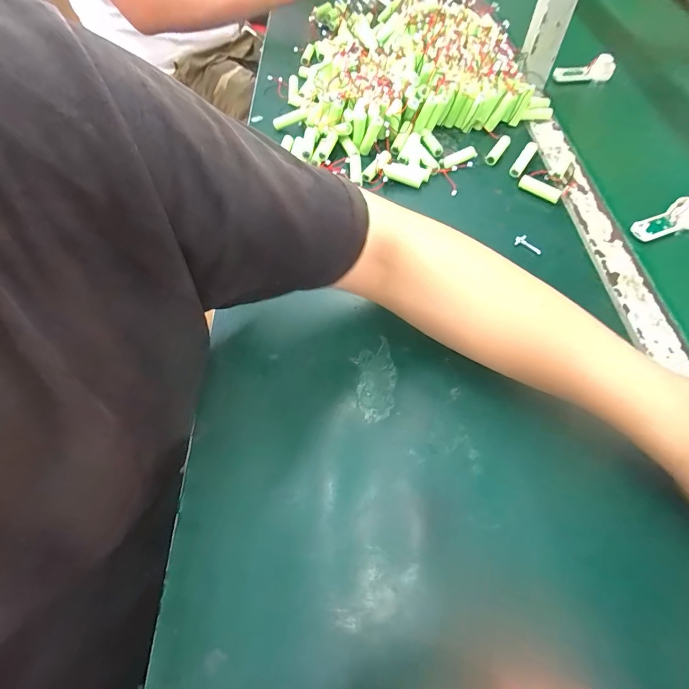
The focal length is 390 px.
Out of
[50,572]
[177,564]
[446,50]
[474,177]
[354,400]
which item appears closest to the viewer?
[50,572]

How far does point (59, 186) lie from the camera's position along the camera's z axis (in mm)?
159

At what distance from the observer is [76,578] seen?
0.829 feet

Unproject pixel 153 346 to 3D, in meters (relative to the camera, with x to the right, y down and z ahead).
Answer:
(-0.116, 0.001, 0.235)

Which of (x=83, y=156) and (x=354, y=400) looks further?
(x=354, y=400)

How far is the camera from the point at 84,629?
0.263 meters

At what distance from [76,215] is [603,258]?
46.9cm

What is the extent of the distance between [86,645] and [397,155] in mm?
572

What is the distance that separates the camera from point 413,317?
12.63 inches

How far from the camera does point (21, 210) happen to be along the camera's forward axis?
6.18 inches

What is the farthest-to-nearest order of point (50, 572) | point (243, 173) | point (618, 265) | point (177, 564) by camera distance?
1. point (618, 265)
2. point (177, 564)
3. point (50, 572)
4. point (243, 173)

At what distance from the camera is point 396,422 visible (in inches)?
12.82

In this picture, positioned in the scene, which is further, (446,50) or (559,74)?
(559,74)

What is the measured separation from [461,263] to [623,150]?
0.576 m

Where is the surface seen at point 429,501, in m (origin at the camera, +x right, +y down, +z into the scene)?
(0.064, 0.119, 0.294)

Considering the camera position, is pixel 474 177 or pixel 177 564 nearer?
pixel 177 564

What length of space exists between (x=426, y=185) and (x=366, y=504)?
0.397m

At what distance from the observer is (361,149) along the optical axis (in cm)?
51.1

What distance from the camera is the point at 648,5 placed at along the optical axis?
0.830m

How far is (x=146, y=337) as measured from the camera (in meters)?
0.228

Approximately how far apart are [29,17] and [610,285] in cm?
47.0

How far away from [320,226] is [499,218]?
0.330m

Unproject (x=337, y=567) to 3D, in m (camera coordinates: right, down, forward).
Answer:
(-0.005, 0.158, 0.275)
